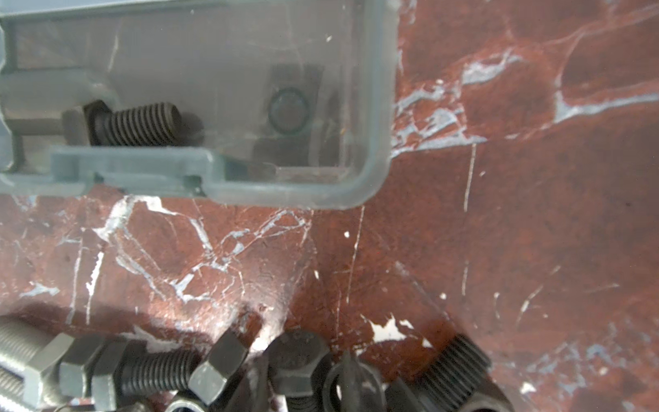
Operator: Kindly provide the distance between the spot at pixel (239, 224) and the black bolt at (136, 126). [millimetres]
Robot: 48 millimetres
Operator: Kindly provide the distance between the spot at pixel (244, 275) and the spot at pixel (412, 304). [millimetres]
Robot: 65 millimetres
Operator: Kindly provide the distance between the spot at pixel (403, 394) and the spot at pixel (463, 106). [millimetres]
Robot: 92 millimetres
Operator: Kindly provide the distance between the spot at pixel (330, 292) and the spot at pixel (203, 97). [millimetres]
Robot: 85 millimetres
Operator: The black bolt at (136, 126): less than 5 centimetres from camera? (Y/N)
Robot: N
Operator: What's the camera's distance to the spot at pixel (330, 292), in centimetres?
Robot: 10.6 centimetres
